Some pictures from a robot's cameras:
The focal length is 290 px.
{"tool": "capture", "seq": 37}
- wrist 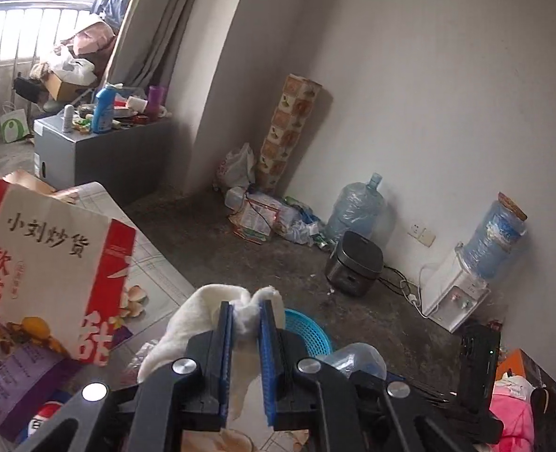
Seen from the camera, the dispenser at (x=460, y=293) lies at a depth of 51 inches.
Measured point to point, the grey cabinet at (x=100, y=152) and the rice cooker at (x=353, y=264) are 43 inches apart.
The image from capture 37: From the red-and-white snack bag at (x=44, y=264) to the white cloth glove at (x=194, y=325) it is 6 inches.
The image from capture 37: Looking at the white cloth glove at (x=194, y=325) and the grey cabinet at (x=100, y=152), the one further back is the grey cabinet.
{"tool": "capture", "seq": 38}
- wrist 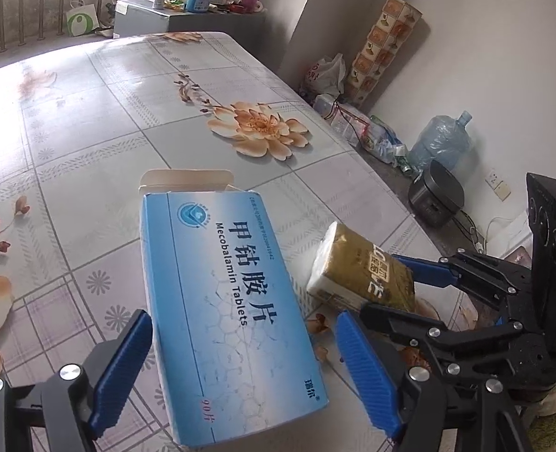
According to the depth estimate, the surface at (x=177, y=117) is 9 inches from the camera.
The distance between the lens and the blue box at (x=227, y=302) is 5 inches.
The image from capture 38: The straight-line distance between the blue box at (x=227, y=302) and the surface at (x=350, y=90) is 64 inches.
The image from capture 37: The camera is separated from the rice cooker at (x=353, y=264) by 47 inches.
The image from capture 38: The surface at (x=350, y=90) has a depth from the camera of 58 inches.
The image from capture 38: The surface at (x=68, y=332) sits 4 inches from the camera.
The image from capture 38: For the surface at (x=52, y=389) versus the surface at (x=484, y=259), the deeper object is the surface at (x=484, y=259).
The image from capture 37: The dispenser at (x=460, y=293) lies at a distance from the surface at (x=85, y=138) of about 73 inches.
